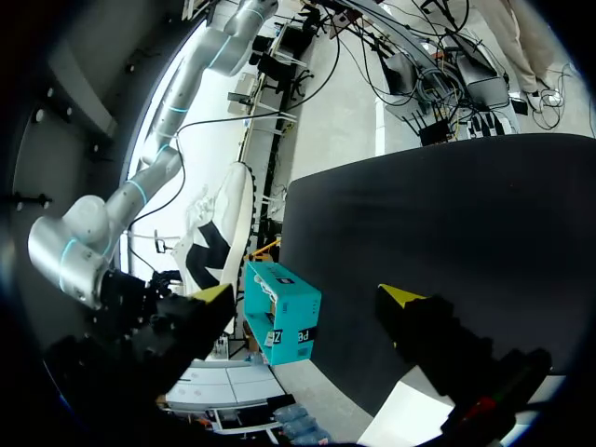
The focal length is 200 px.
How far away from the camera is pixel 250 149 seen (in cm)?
340.0

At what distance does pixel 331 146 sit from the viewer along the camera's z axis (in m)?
2.042

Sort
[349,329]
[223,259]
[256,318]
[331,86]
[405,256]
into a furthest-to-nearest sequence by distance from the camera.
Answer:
[331,86], [256,318], [349,329], [405,256], [223,259]

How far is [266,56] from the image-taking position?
7.558 ft

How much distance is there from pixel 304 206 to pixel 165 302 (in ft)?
2.389

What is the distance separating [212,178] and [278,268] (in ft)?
8.980

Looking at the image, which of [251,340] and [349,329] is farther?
[251,340]

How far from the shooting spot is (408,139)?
3.779 feet

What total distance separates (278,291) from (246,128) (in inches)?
116.19

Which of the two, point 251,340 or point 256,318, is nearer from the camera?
point 256,318

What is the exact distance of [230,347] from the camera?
2970mm

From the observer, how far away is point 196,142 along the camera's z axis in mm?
2808

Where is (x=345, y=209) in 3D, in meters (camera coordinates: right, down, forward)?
(0.123, -0.026, 0.564)

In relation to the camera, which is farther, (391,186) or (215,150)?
(215,150)

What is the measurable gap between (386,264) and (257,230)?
10.214 ft

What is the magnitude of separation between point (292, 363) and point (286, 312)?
2354 millimetres

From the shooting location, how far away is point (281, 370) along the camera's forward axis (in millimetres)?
2414

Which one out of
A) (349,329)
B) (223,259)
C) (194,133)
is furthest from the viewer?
(194,133)

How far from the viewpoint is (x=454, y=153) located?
279 mm

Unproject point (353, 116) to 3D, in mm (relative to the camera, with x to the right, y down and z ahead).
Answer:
(509, -1025, 1734)

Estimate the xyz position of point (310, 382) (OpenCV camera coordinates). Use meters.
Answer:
(0.095, 1.972, 1.757)

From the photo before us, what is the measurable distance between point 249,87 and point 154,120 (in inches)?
76.58

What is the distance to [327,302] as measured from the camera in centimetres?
57.6
